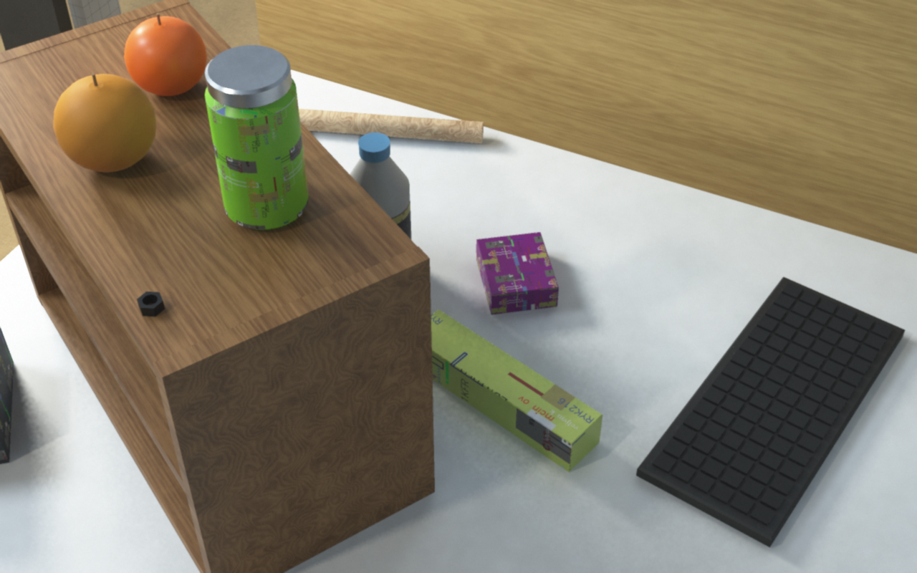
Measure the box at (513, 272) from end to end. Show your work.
Physical span ≈ 7.2 cm
Edge pixels: (482, 277), (551, 268)
Span in pixels = sqrt((551 - 482)^2 + (277 - 268)^2) = 70 px
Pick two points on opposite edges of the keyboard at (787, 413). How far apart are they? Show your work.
Physical span ≈ 13.1 cm
Edge pixels: (714, 367), (835, 443)
Span in pixels = sqrt((835 - 714)^2 + (443 - 367)^2) = 143 px
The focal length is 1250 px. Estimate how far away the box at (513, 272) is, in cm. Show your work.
Depth = focal length * physical span / span in pixels = 1250 * 7.2 / 70 = 128.6 cm
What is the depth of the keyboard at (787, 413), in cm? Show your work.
Depth = focal length * physical span / span in pixels = 1250 * 13.1 / 143 = 114.5 cm
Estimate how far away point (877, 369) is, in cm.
118.7
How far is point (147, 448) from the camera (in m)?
1.118
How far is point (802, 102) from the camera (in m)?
1.365
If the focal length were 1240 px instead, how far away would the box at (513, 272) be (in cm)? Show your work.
Depth = focal length * physical span / span in pixels = 1240 * 7.2 / 70 = 127.5 cm
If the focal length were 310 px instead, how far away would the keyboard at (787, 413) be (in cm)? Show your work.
Depth = focal length * physical span / span in pixels = 310 * 13.1 / 143 = 28.4 cm
